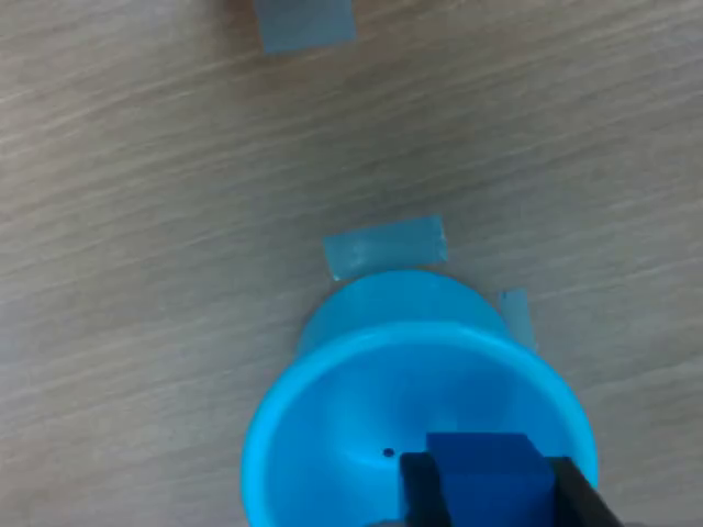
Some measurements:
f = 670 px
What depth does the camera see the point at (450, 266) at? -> Roughly 248 mm.
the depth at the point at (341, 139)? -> 235 mm from the camera.
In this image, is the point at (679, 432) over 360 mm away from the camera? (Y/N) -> N
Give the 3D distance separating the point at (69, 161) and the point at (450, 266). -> About 142 mm apart.
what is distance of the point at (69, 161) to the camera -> The depth is 240 mm.
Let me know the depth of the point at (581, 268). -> Roughly 247 mm.
